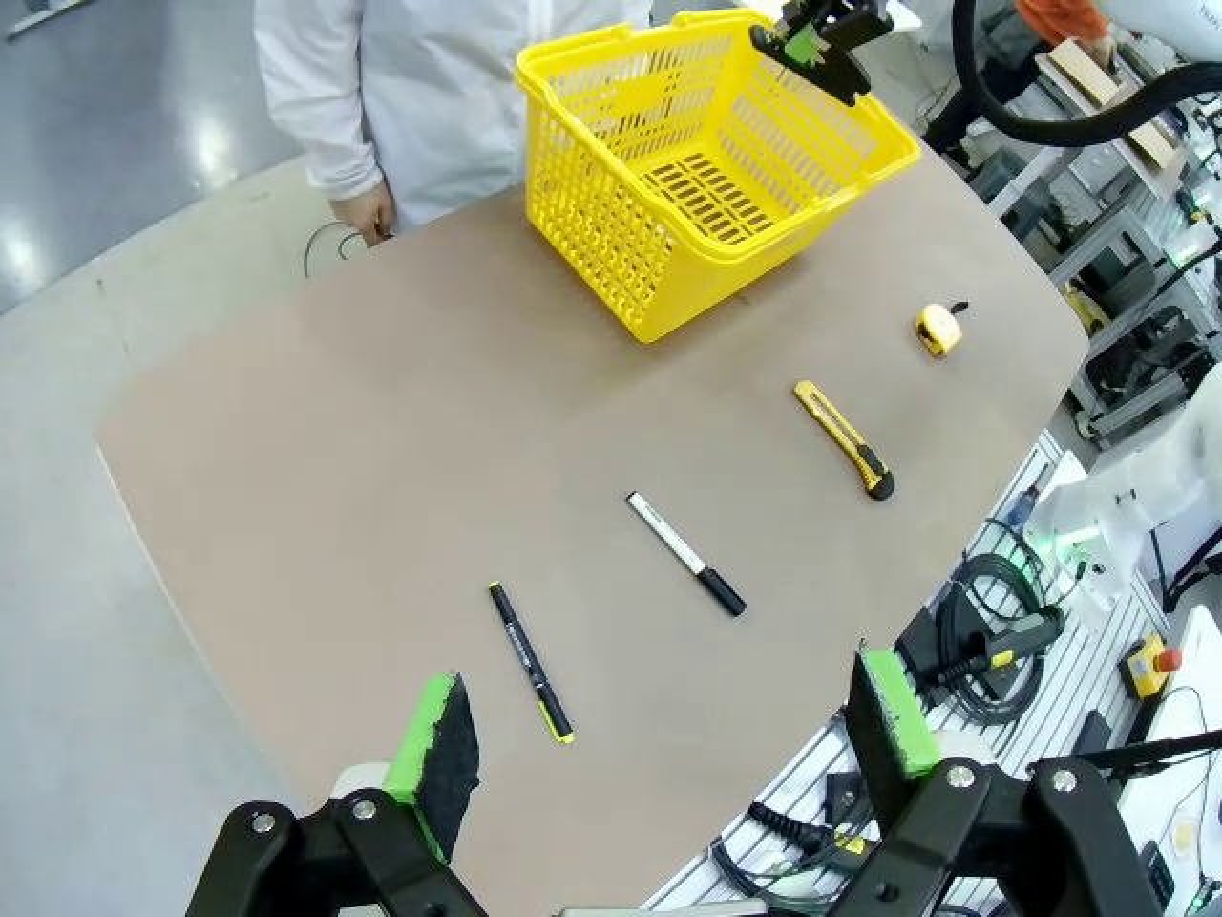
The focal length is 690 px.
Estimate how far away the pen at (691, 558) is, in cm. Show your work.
Actual span ≈ 13.7 cm
Endpoints: (631, 493), (741, 612)
Span in the image = √((741 - 631)² + (612 - 493)²) = 162 px
Distance from the camera = focal length · actual span / span in the image = 690 · 13.7 / 162 = 58.4 cm
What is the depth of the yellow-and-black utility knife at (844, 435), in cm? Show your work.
Actual span ≈ 14.3 cm
Endpoints: (805, 381), (888, 495)
Span in the image = √((888 - 805)² + (495 - 381)²) = 141 px
Distance from the camera = focal length · actual span / span in the image = 690 · 14.3 / 141 = 70.0 cm
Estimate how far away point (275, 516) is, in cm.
49.7
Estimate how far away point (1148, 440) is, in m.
1.813
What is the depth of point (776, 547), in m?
0.605
